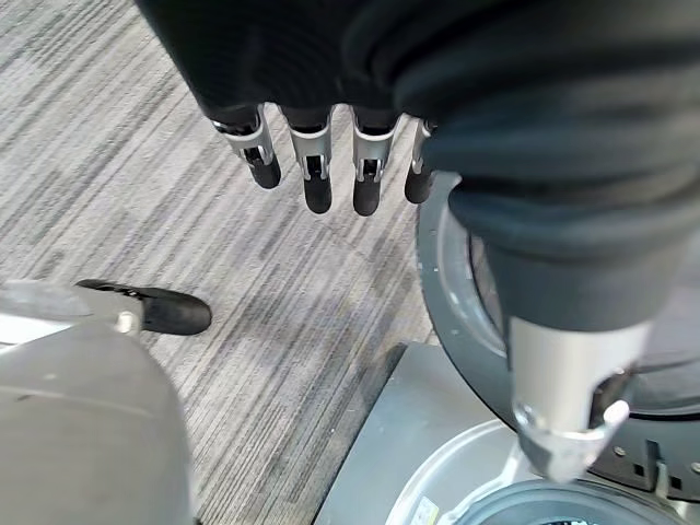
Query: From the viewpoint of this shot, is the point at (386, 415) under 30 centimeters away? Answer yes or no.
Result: no
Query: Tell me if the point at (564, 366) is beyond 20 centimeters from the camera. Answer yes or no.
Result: no
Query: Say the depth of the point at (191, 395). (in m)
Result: roughly 0.524 meters
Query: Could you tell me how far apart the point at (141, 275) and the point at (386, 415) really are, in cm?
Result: roughly 45.8 centimeters
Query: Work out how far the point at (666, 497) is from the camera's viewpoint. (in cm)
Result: roughly 26.7 centimeters
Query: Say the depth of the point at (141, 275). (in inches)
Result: roughly 20.1 inches
